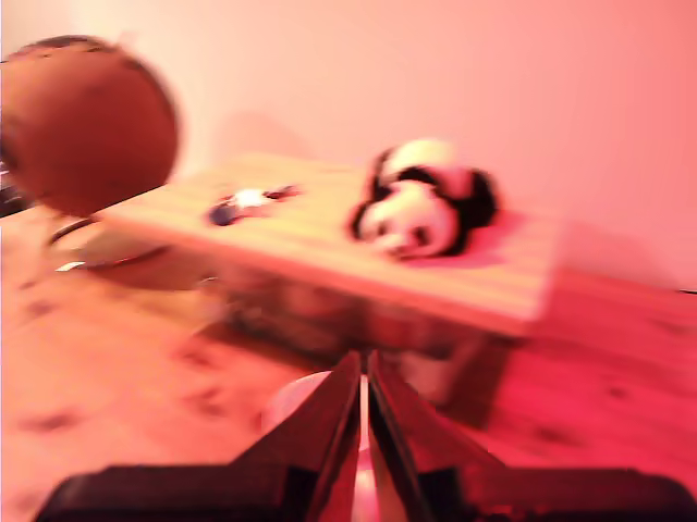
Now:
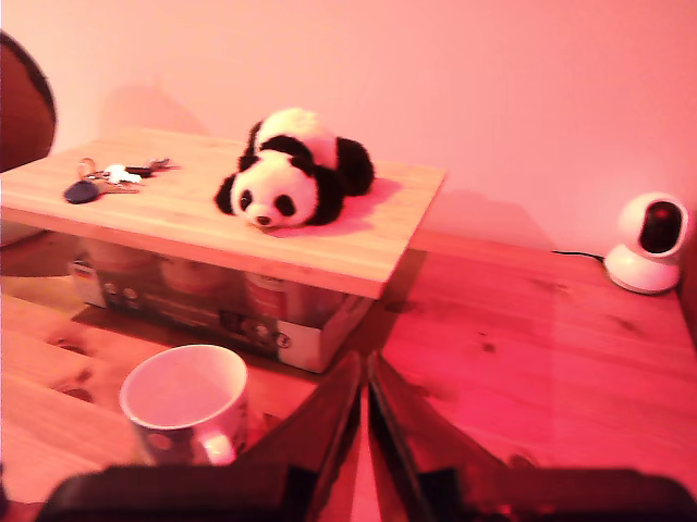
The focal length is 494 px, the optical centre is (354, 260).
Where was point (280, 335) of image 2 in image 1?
[403, 366]
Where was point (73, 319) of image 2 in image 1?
[197, 334]
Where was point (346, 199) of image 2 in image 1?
[474, 230]
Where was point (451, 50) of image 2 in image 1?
[574, 79]
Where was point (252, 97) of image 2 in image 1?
[360, 124]
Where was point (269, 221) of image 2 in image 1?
[404, 251]
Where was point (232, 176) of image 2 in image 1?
[363, 204]
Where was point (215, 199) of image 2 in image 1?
[344, 226]
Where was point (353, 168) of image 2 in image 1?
[483, 198]
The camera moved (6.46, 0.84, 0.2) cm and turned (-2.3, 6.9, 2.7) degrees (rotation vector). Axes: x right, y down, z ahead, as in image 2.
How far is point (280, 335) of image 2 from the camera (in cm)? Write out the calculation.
In image 1: (403, 366)
Lens distortion: small
Corrected for the turn = (403, 366) rotated by (2.3, -6.9, -2.7) degrees = (348, 344)
Parallax in x = 348 - 280 = 68 px
Pixels from centre = 348 - 354 = -6 px
Depth = (focal length · move right - pixels from centre · move ahead) / parallax = (494 · 6.46 - (-6) · 0.2) / 68 = (3191.24 - (-1.2)) / 68 = 3192.44 / 68 = 46.9 cm
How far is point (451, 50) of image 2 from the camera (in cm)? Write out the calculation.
In image 1: (574, 79)
Lens distortion: small
Corrected for the turn = (574, 79) rotated by (2.3, -6.9, -2.7) degrees = (500, 56)
Parallax in x = 500 - 451 = 49 px
Pixels from centre = 500 - 354 = 146 px
Depth = (focal length · move right - pixels from centre · move ahead) / parallax = (494 · 6.46 - 146 · 0.2) / 49 = (3191.24 - 29.2) / 49 = 3162.04 / 49 = 64.5 cm
